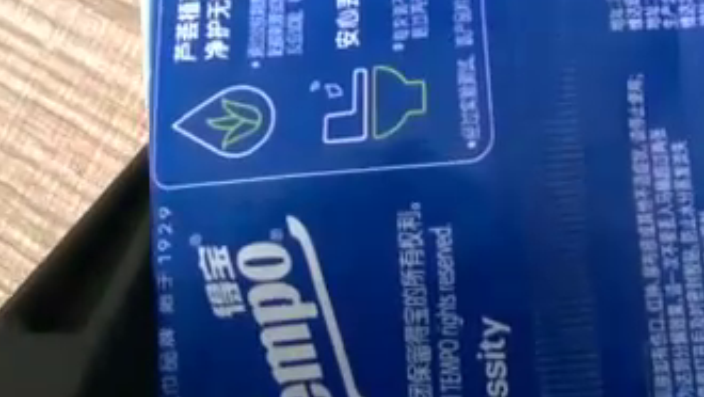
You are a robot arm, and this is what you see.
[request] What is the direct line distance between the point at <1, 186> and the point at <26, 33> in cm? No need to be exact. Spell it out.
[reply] Four centimetres
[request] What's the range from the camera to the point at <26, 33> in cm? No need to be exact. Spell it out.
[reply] Seventeen centimetres
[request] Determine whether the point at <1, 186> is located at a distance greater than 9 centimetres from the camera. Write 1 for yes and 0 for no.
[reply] 1
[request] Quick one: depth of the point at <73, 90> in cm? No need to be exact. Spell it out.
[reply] Sixteen centimetres
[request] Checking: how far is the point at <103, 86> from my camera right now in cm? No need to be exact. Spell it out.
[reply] Sixteen centimetres
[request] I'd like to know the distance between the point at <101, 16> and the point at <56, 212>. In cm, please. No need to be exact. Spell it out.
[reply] Four centimetres
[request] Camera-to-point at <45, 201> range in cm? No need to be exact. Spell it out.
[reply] Sixteen centimetres
